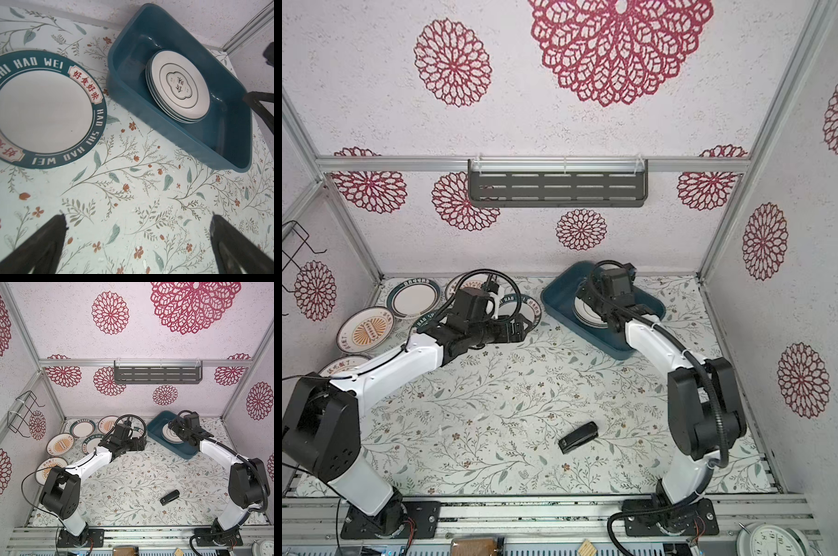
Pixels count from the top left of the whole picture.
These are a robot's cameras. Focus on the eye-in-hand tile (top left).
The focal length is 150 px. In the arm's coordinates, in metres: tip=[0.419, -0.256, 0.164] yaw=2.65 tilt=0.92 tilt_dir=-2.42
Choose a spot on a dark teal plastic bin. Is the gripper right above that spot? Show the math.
Dark teal plastic bin: at (227, 132)
Spot straight below the gripper: (90, 210)
Gap right in the image ≈ 0.337 m
Gap up in the image ≈ 0.167 m
Image right, in the arm's axes = (cos(yaw), sin(yaw)) = (cos(2.65), sin(2.65)) = (-0.882, 0.472)
Image up, in the arm's axes = (-sin(yaw), cos(yaw)) = (-0.472, -0.882)
Move = gap right × image right + gap up × image up = 0.337 × (-0.882, 0.472) + 0.167 × (-0.472, -0.882) = (-0.376, 0.012) m
Goal = tip + move = (0.419, -0.256) + (-0.376, 0.012) = (0.043, -0.244) m
Distance to move = √((-0.376)² + 0.012²) = 0.376 m
Lined up (within 0.02 m)? 0.376 ≥ 0.02, so no
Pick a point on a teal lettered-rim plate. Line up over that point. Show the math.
Teal lettered-rim plate: at (35, 109)
Spot straight below the gripper: (90, 210)
Gap right in the image ≈ -0.097 m
Gap up in the image ≈ 0.135 m
Image right, in the arm's axes = (cos(yaw), sin(yaw)) = (cos(2.65), sin(2.65)) = (-0.882, 0.472)
Image up, in the arm's axes = (-sin(yaw), cos(yaw)) = (-0.472, -0.882)
Move = gap right × image right + gap up × image up = -0.097 × (-0.882, 0.472) + 0.135 × (-0.472, -0.882) = (0.022, -0.165) m
Goal = tip + move = (0.419, -0.256) + (0.022, -0.165) = (0.441, -0.421) m
Distance to move = √(0.022² + (-0.165)²) = 0.166 m
Lined up before the move (within 0.02 m)? 0.166 ≥ 0.02, so no
